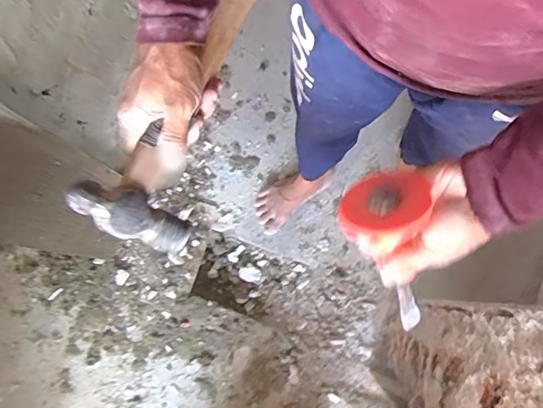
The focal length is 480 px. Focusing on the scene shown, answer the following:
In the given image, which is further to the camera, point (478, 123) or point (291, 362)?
point (291, 362)

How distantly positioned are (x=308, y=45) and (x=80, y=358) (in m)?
0.979

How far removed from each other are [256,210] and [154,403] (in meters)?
0.527

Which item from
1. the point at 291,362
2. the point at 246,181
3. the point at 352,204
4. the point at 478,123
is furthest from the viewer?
the point at 246,181

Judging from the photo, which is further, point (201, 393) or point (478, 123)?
point (201, 393)

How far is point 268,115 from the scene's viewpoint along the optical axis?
127.4cm

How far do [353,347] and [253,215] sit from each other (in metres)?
0.406

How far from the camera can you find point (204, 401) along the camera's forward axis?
44.78 inches

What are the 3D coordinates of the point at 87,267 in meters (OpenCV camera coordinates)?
(-0.460, 0.159, 1.197)

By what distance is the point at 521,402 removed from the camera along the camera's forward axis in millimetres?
370

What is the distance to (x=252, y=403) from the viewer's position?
3.702ft

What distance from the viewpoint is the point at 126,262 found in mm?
1193

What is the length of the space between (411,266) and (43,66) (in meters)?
0.672

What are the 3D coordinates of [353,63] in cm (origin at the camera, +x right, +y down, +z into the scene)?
(9.2, -15.8, 53.9)

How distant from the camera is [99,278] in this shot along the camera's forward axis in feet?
3.919

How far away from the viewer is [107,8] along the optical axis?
902 mm

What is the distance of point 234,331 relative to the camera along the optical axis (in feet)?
3.803

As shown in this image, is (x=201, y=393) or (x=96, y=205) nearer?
(x=96, y=205)

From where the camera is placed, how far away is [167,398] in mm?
1144

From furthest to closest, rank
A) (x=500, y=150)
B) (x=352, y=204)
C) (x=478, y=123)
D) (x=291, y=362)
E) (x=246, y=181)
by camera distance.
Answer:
(x=246, y=181) → (x=291, y=362) → (x=478, y=123) → (x=352, y=204) → (x=500, y=150)

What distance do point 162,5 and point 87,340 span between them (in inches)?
39.91

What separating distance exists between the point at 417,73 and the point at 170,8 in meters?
0.211

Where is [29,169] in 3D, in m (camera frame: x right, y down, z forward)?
(-0.402, -0.058, 0.792)
